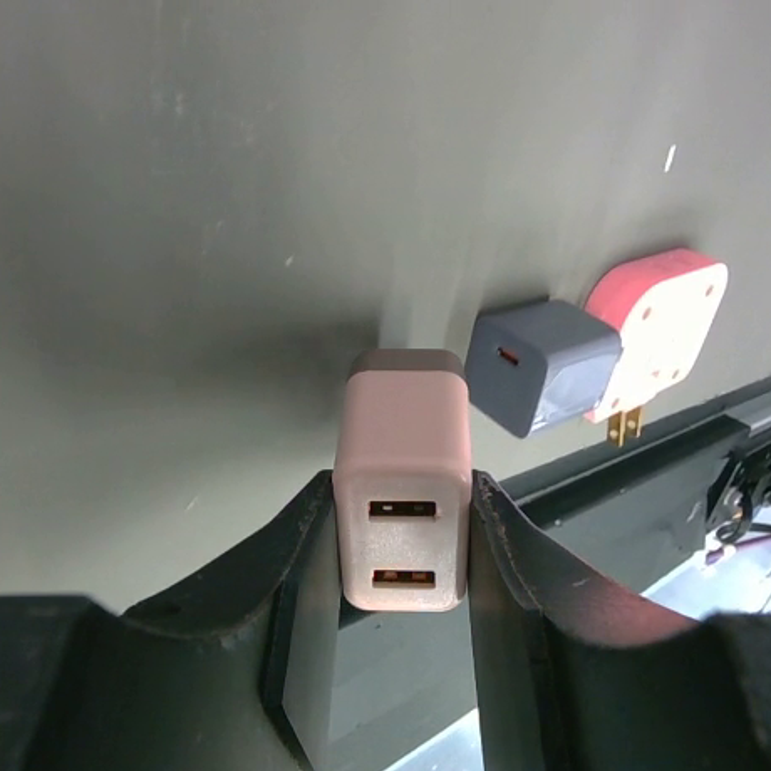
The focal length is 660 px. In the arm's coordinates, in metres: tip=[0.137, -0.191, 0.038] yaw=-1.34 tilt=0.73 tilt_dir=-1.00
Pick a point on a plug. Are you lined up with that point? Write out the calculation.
Plug: at (403, 460)
Where the gripper would land if lowered straight down: (328, 424)
Error right in the picture ≈ -0.011 m (as if seen from straight overhead; perspective puts the point's pixel right of the landing spot)
Error up in the picture ≈ 0.024 m (as if seen from straight overhead; perspective puts the point's pixel below the landing spot)
Picture right, in the arm's axes = (cos(yaw), sin(yaw)) = (cos(-1.34), sin(-1.34)) = (0.229, -0.973)
Picture up, in the arm's axes = (-sin(yaw), cos(yaw)) = (0.973, 0.229)
Move = error right · picture right + error up · picture up = -0.011 · (0.229, -0.973) + 0.024 · (0.973, 0.229) = (0.021, 0.016) m
Target = tip + move = (0.137, -0.191) + (0.021, 0.016) = (0.158, -0.175) m
Distance to move = √(0.021² + 0.016²) = 0.026 m
Lined up (within 0.02 m)? 0.026 ≥ 0.02, so no
